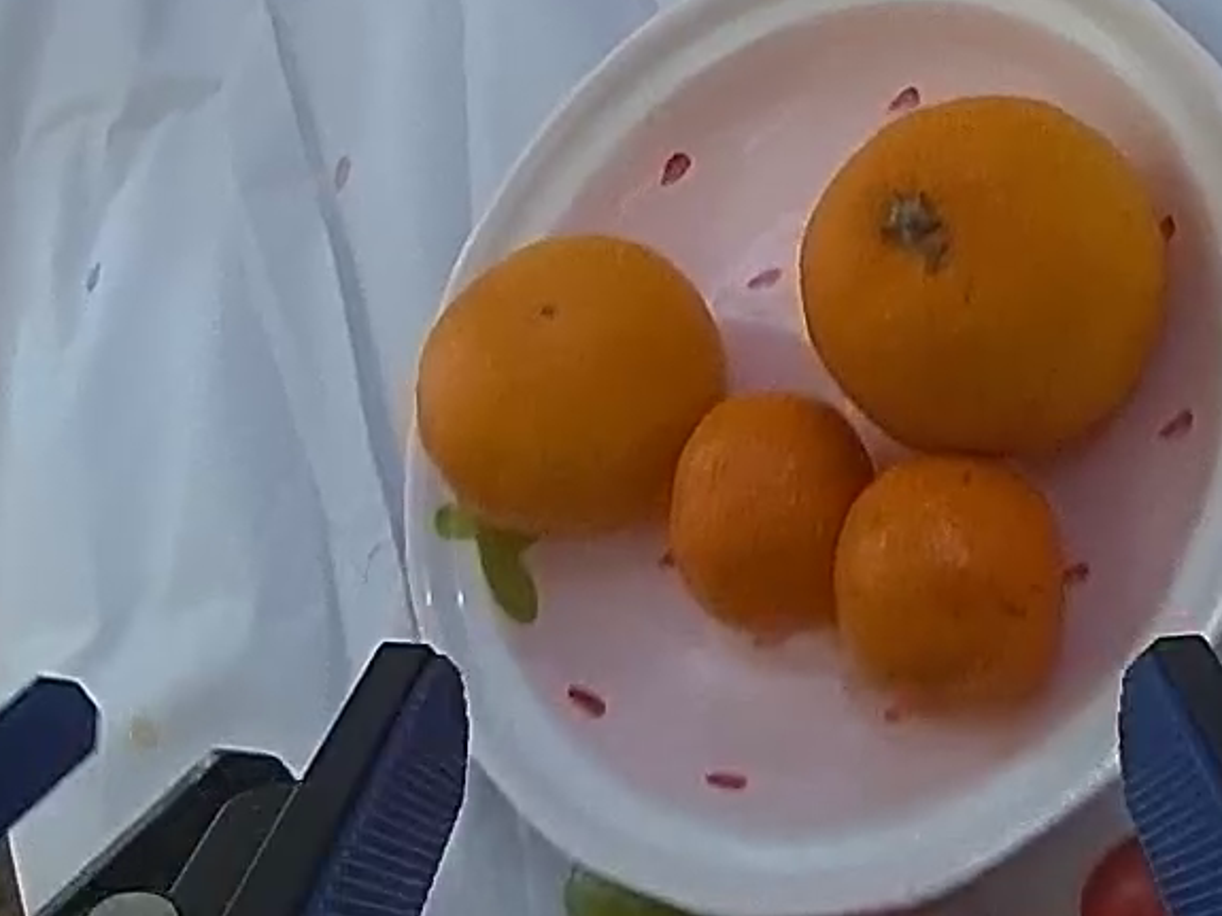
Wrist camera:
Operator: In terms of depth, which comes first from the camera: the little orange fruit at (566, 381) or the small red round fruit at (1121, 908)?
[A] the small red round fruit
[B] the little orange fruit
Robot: A
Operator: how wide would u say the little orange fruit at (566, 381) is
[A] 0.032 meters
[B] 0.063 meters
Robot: B
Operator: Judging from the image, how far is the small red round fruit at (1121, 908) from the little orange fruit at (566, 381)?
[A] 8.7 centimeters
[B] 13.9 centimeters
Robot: B
